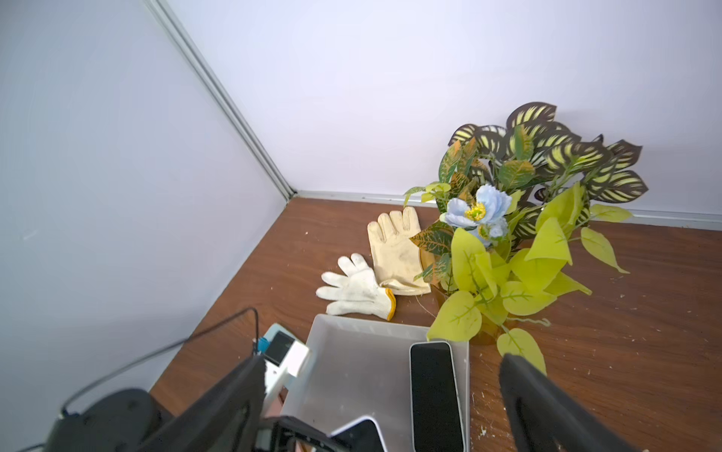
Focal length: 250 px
1. On which side, left or right, of the fingers is the box near column 352, row 364? Format: JSON
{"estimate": "left"}
